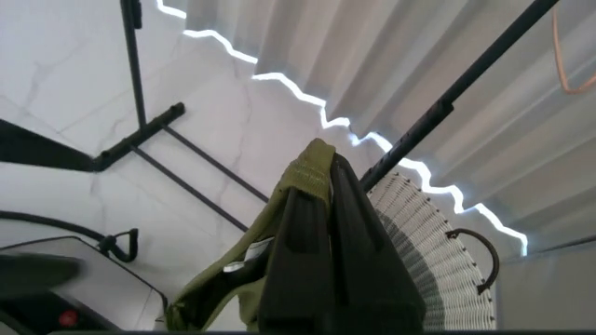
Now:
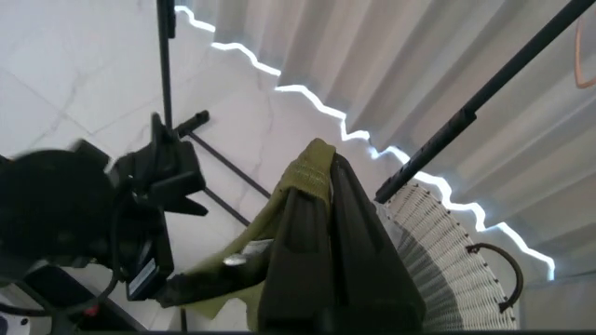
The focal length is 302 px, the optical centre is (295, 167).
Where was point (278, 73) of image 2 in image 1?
[255, 60]
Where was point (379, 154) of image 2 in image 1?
[360, 140]
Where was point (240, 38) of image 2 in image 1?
[213, 25]
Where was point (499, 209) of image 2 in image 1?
[476, 191]
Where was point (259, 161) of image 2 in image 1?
[239, 153]
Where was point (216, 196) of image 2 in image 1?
[196, 191]
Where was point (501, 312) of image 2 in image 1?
[479, 293]
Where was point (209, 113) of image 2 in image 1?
[184, 105]
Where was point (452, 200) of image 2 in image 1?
[431, 184]
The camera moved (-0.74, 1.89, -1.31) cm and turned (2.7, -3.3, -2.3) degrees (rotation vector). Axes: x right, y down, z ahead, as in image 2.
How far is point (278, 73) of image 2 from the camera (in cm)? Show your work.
Same point in image 1: (255, 60)
Lens distortion: small
With the camera's turn undone = (255, 60) rotated by (-2.7, 3.3, 2.3) degrees = (277, 75)
Disparity in y = 75 - 73 = 2 px, too small to triangulate
Depth by eye: about 150.7 cm
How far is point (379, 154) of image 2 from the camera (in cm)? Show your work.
Same point in image 1: (360, 140)
Lens distortion: small
With the camera's turn undone = (360, 140) rotated by (-2.7, 3.3, 2.3) degrees = (379, 157)
Disparity in y = 157 - 154 = 3 px, too small to triangulate
Depth by eye: about 142.6 cm
